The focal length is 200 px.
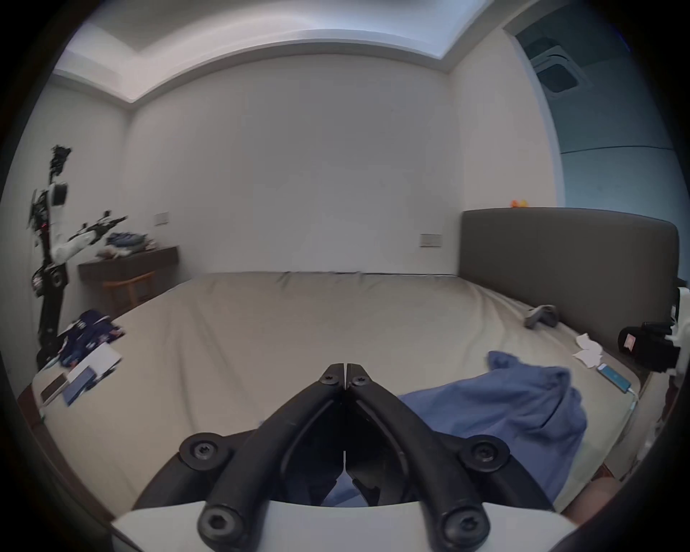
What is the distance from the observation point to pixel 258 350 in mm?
500

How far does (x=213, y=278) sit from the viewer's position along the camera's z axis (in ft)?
3.90

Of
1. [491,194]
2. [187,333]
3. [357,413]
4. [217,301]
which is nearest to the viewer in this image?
[357,413]

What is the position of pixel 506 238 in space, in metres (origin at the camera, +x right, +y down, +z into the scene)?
(0.887, -0.215, 0.888)

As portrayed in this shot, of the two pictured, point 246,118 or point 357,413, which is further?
point 246,118

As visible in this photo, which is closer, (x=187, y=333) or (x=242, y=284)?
(x=187, y=333)

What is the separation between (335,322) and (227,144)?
144.0 cm

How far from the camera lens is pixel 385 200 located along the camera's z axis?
51.51 inches

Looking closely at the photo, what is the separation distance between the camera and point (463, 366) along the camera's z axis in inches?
16.83

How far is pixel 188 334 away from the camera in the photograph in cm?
52.2

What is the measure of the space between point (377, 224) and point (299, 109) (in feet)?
3.32

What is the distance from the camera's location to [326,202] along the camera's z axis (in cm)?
128.5

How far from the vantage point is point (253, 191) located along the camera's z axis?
1.22 meters

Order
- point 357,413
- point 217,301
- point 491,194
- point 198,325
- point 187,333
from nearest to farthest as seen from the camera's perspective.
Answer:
1. point 357,413
2. point 187,333
3. point 198,325
4. point 217,301
5. point 491,194

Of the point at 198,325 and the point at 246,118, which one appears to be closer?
the point at 198,325

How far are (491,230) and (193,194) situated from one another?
2051mm

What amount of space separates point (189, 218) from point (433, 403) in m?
1.76

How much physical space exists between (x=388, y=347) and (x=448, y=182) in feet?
4.40

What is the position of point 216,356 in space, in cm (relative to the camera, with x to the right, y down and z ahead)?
(-33.8, 21.0, 44.3)

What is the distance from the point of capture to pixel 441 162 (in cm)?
125.4

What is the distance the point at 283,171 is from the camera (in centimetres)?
120.7

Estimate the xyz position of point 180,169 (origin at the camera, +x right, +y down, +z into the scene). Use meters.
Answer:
(-1.283, -0.842, 1.102)

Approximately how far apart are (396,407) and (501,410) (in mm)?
392
